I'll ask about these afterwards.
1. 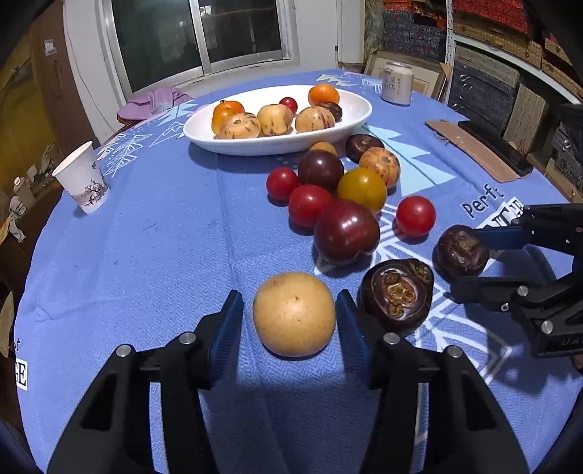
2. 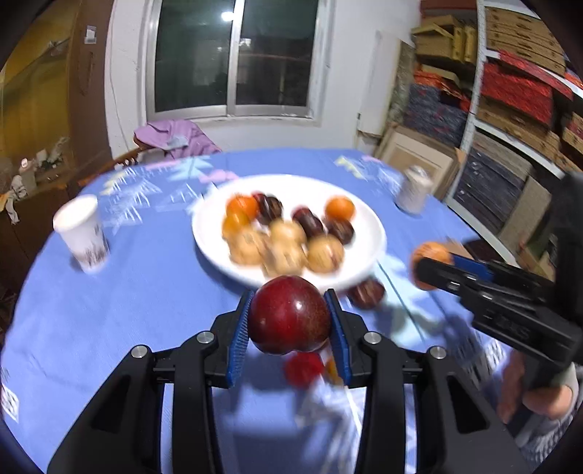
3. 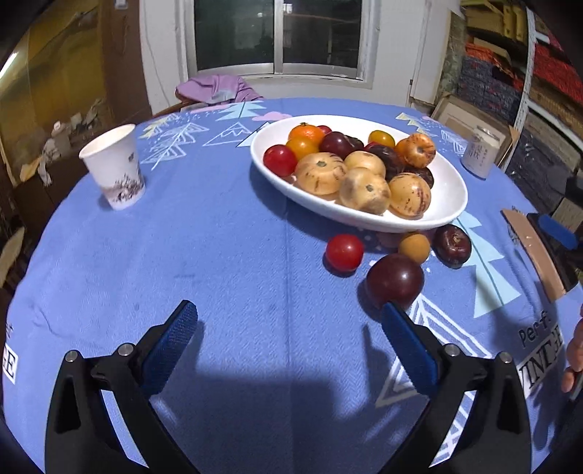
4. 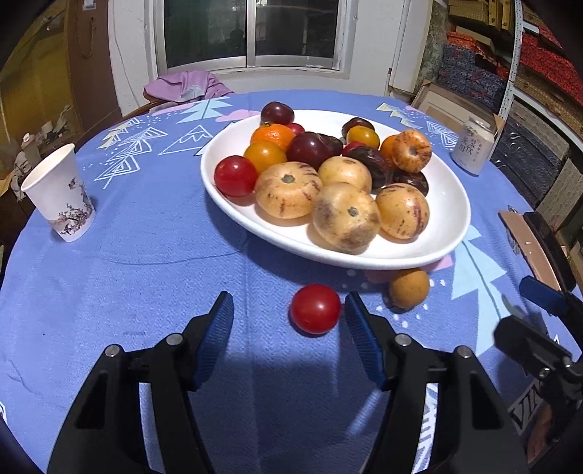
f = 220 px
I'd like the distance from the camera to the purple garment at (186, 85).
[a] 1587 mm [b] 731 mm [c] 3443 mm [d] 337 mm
[b]
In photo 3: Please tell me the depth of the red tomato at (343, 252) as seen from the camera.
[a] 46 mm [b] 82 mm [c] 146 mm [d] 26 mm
[c]
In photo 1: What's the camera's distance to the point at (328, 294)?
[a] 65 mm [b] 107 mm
[b]
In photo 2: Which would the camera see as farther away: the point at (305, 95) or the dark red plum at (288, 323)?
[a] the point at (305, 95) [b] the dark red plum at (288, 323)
[a]
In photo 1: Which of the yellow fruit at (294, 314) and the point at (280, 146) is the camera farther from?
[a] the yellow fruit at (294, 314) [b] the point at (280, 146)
[b]
